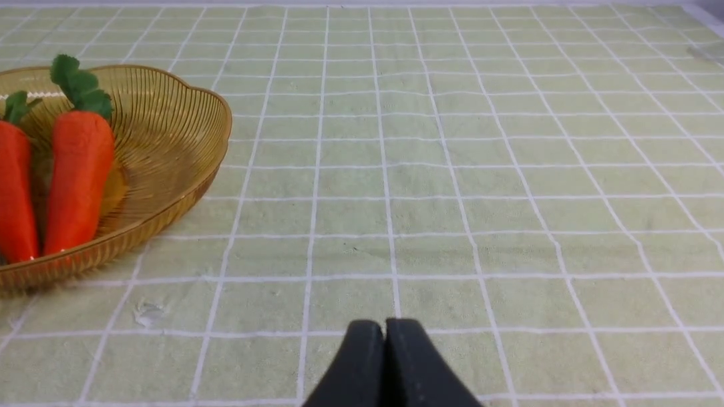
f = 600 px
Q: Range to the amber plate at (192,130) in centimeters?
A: Maybe 44.9 centimeters.
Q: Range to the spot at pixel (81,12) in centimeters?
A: Maybe 71.6 centimeters.
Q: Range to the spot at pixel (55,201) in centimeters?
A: Maybe 35.4 centimeters.
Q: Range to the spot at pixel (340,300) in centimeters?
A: Maybe 32.7 centimeters.
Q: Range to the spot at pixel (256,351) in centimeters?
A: Maybe 29.7 centimeters.
